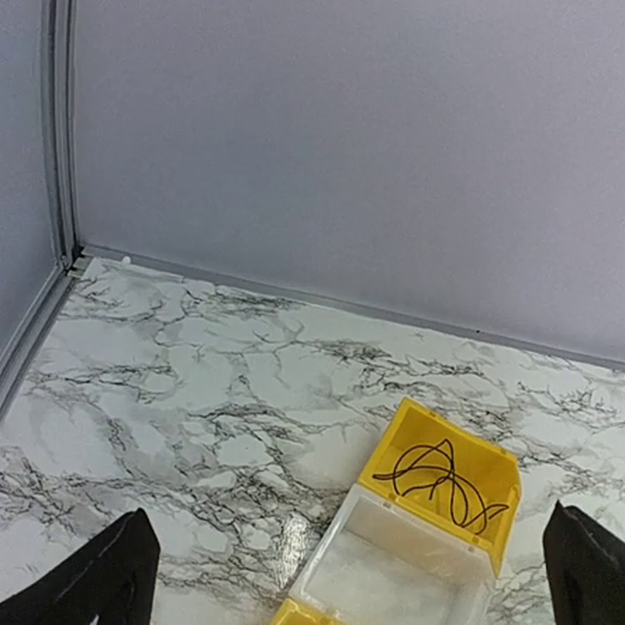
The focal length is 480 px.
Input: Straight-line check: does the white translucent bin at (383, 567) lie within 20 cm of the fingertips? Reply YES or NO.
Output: NO
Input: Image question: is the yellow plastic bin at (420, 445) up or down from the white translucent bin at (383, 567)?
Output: up
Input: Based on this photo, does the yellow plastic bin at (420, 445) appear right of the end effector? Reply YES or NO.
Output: YES
